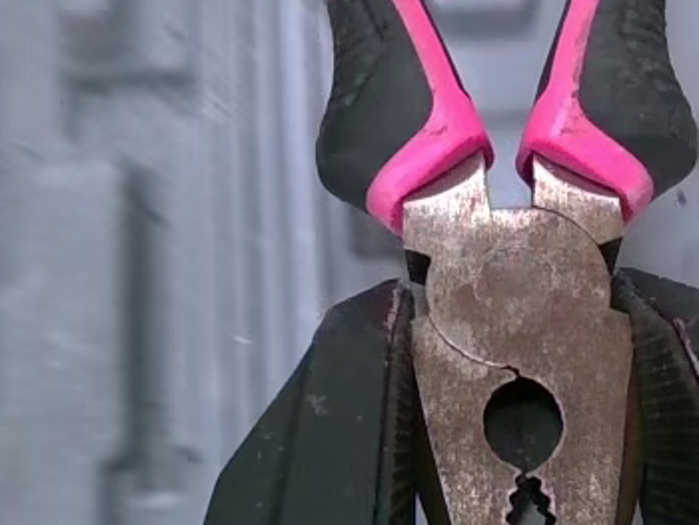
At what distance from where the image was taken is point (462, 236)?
90 millimetres

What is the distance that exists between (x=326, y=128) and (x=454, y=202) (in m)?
0.021

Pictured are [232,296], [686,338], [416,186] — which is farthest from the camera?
[232,296]

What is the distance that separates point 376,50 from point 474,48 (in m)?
0.048

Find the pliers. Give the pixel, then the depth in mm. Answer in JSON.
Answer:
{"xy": [508, 254], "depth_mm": 88}

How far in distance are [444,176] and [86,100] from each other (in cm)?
7.8

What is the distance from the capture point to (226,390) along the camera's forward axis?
4.84 inches

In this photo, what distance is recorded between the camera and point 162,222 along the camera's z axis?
0.133 metres

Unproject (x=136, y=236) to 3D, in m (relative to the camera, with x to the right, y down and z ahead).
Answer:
(-0.035, -0.004, 0.134)

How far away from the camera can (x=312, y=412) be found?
0.069m

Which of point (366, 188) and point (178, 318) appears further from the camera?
point (178, 318)

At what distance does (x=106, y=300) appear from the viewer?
0.432 feet

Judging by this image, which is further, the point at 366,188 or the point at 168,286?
the point at 168,286

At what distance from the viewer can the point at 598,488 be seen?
0.254 ft

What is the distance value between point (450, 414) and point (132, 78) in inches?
3.57

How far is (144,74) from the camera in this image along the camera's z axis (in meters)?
0.142

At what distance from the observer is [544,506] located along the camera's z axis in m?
0.079

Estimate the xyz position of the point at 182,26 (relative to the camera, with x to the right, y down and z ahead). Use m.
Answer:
(-0.029, -0.042, 0.142)
